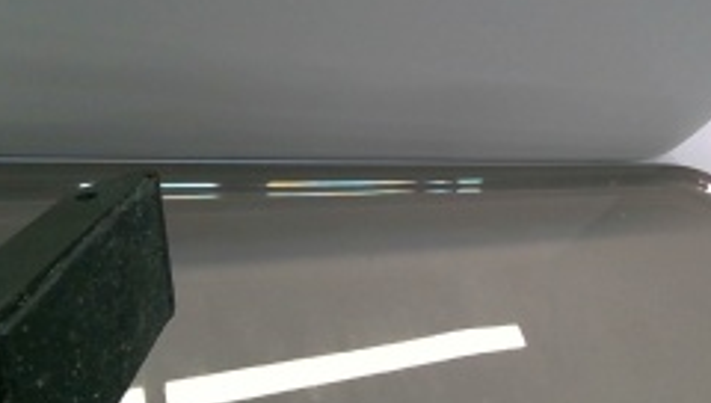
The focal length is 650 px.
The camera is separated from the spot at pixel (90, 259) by 0.074 m.
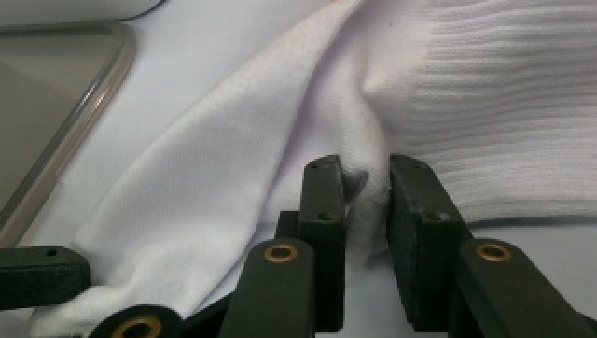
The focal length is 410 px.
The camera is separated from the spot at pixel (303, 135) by 0.108 m.
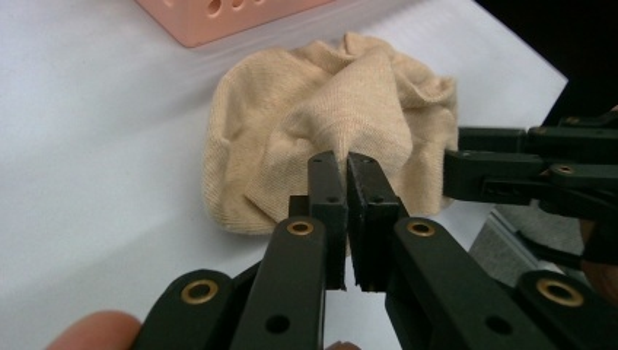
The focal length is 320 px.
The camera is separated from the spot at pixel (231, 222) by 0.108 m.
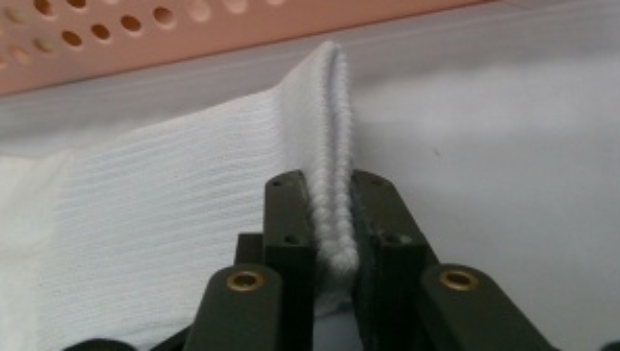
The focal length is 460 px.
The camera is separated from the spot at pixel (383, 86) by 0.148 m.
